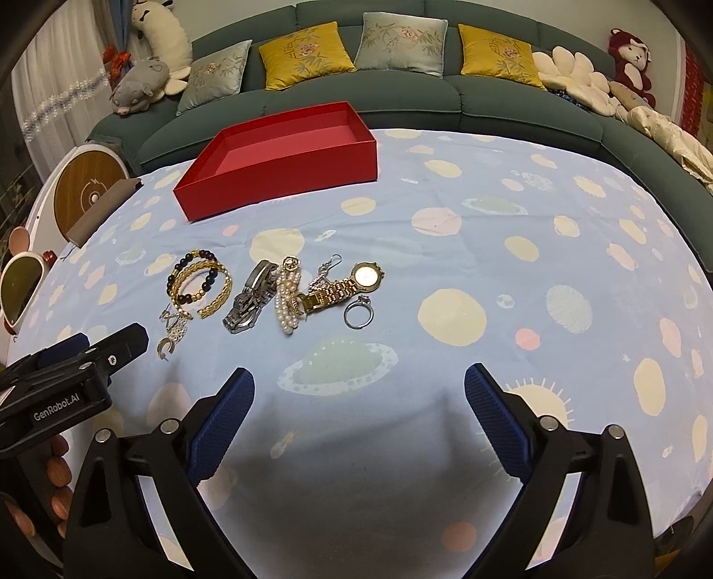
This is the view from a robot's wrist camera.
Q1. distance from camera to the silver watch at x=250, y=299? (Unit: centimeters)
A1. I'd estimate 19.0 cm.

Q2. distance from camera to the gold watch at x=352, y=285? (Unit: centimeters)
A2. I'd estimate 19.8 cm.

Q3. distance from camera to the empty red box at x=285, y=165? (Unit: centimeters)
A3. I'd estimate 26.3 cm.

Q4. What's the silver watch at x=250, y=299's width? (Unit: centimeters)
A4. Maybe 2.1 cm.

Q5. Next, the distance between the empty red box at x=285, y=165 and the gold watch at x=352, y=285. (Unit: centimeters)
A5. Best guess: 16.1 cm.

